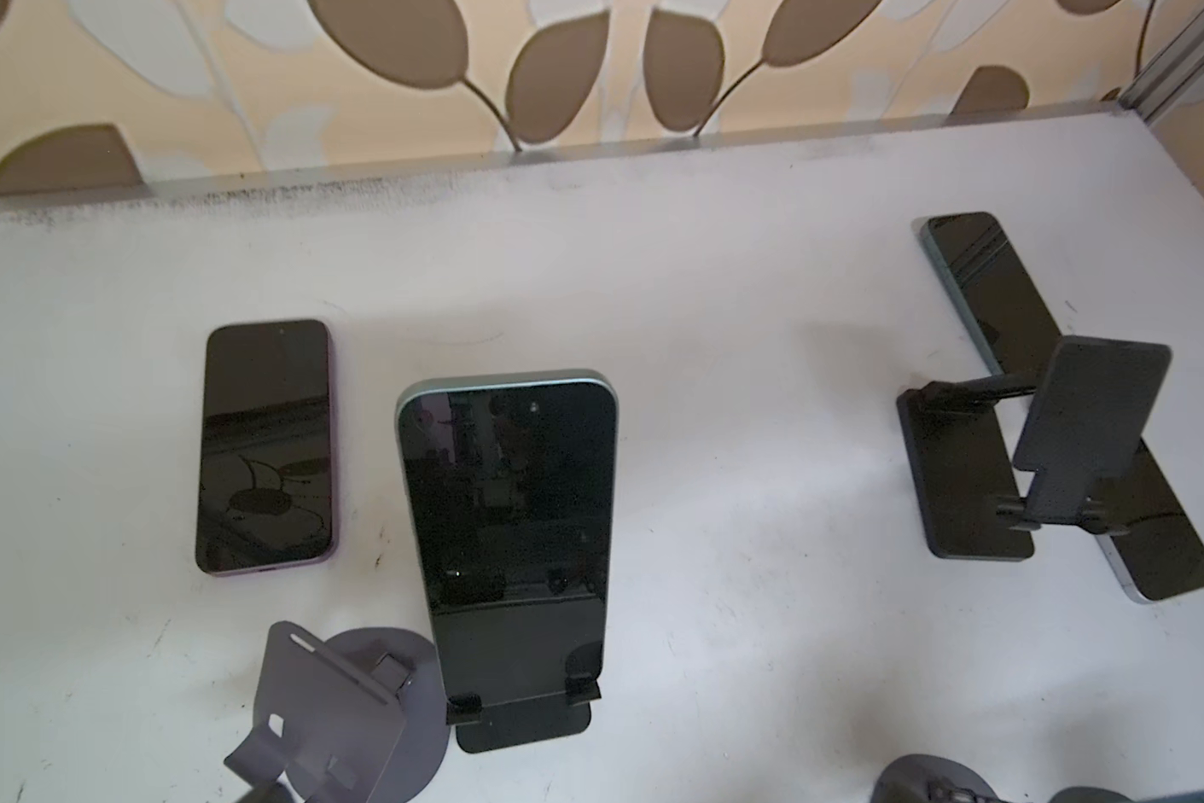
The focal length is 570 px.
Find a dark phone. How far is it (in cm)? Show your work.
Location: (264, 433)
Edges: (264, 323), (264, 568)
Apparent size = 568 − 323 = 245 px
Physical size ≈ 14.5 cm
Depth = focal length × physical size / apparent size = 570 × 14.5 / 245 = 33.7 cm
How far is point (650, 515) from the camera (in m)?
0.35
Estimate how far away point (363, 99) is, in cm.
40.5
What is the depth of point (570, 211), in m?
0.43
